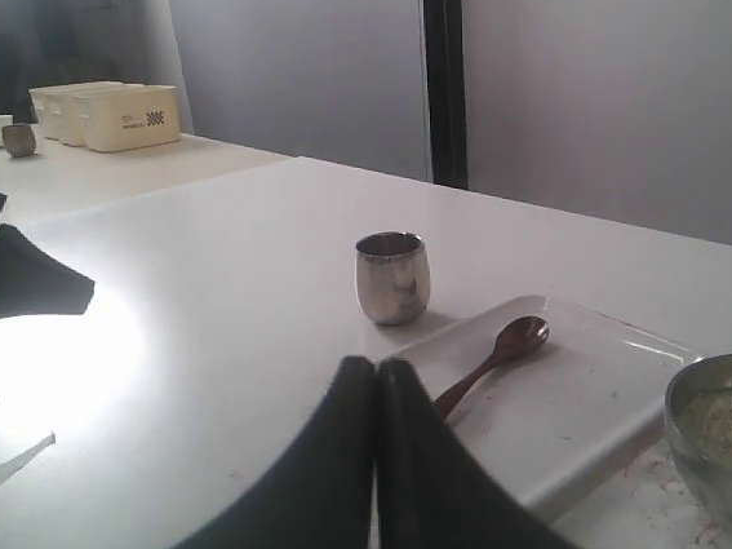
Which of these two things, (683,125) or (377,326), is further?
(683,125)

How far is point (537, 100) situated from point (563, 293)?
0.889m

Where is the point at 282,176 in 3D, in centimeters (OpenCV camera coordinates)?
(-16.4, -19.2, 123.8)

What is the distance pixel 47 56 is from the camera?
2700 mm

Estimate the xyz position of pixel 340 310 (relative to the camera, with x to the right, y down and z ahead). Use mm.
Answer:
(-27, 37, 664)

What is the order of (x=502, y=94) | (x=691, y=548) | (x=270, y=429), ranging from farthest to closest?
(x=502, y=94)
(x=270, y=429)
(x=691, y=548)

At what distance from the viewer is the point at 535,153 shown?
1481 millimetres

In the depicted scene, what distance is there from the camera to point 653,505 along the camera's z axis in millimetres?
386

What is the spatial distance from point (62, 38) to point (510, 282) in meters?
2.730

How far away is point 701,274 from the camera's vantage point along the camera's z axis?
0.671 meters

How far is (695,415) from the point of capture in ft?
1.267

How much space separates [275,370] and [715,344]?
378mm

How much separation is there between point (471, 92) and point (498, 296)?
103.6cm

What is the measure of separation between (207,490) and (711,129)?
1.094 meters

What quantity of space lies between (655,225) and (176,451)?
3.688ft

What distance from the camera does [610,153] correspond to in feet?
4.337

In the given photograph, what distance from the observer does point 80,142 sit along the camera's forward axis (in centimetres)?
177.3

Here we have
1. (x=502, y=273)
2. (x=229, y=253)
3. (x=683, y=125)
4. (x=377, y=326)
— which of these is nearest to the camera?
(x=377, y=326)

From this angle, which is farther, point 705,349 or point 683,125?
point 683,125

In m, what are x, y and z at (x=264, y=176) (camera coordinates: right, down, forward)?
(-0.201, -0.194, 1.250)

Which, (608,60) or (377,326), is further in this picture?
(608,60)

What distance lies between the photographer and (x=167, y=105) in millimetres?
1765

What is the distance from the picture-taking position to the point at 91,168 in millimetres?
1523
